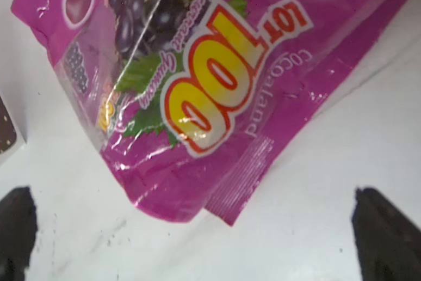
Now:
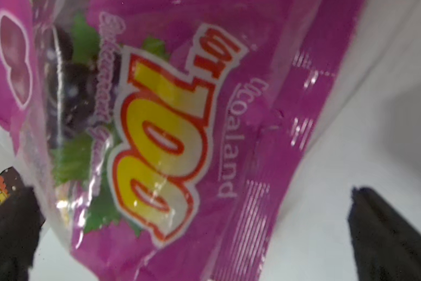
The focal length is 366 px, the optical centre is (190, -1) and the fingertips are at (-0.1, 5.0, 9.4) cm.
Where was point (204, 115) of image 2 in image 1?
[255, 67]
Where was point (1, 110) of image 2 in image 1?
[44, 24]
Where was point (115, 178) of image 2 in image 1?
[167, 98]
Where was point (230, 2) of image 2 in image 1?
out of view
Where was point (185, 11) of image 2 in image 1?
out of view
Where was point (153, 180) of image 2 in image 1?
[204, 104]
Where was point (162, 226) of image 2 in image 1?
[199, 142]
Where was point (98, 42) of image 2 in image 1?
out of view
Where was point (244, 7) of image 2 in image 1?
out of view
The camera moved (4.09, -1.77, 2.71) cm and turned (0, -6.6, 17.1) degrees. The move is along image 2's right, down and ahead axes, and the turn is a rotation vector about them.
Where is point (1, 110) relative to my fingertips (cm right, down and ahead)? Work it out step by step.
Match in image 1: (44, 24)
Lens distortion: small
With the camera's turn undone = (44, 24) rotated by (0, 6.6, -17.1) degrees = (103, 57)
Parallax in x = 103 - 1 = 102 px
Pixels from centre = 103 - 190 = -87 px
Depth = (focal length * move right - pixels from centre * move ahead) / parallax = (366 * 4.09 - (-87) * 2.71) / 102 = (1496.94 - (-235.77)) / 102 = 1732.71 / 102 = 17.0 cm
Right of the camera ≈ -8.7 cm
Down from the camera ≈ 4.9 cm
From the fingertips = (right, down, depth) - fingertips = (-8.7, 4.9, 17.0) - (-0.1, 5.0, 9.4) = (-8.6, -0.1, 7.6) cm
Would the fingertips close on that exact spot? no
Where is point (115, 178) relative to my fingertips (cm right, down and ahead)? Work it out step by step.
Match in image 1: (167, 98)
Lens distortion: small
With the camera's turn undone = (167, 98) rotated by (0, 6.6, -17.1) degrees = (239, 95)
Parallax in x = 239 - 115 = 124 px
Pixels from centre = 239 - 190 = 49 px
Depth = (focal length * move right - pixels from centre * move ahead) / parallax = (366 * 4.09 - 49 * 2.71) / 124 = (1496.94 - 132.79) / 124 = 1364.15 / 124 = 11.0 cm
Right of the camera ≈ -2.3 cm
Down from the camera ≈ 5.1 cm
From the fingertips = (right, down, depth) - fingertips = (-2.3, 5.1, 11.0) - (-0.1, 5.0, 9.4) = (-2.2, 0.1, 1.6) cm
Would the fingertips close on that exact spot? maybe
